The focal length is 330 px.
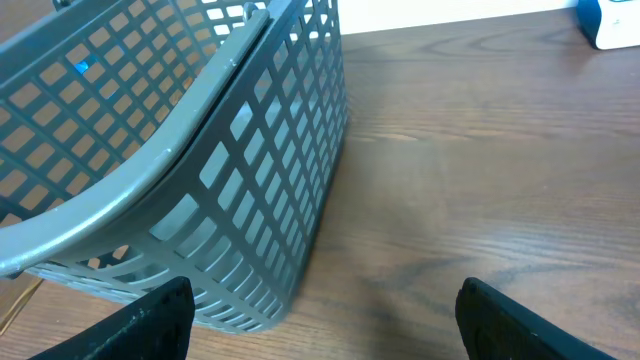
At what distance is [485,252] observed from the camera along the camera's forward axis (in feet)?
1.158

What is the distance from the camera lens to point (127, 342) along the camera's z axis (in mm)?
69

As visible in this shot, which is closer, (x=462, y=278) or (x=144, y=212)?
(x=144, y=212)

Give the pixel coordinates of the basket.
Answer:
(200,150)

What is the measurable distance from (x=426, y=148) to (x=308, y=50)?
25.1 cm

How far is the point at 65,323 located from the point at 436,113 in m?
0.597

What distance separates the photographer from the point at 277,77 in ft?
0.762

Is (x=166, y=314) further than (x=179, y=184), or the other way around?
(x=179, y=184)

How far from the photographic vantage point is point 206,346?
361 millimetres

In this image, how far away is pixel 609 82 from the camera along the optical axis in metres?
0.461

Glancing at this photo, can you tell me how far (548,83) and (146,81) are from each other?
0.582 metres

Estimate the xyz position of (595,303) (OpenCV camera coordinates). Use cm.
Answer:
(25.4, 11.4, 29.9)

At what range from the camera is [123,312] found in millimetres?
72

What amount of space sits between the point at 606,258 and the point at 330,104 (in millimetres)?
324

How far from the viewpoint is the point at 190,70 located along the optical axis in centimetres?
50.2

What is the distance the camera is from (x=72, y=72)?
34.8cm

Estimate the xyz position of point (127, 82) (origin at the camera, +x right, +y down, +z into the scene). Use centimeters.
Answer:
(-24.8, -12.5, 40.9)

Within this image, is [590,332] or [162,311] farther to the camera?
[590,332]
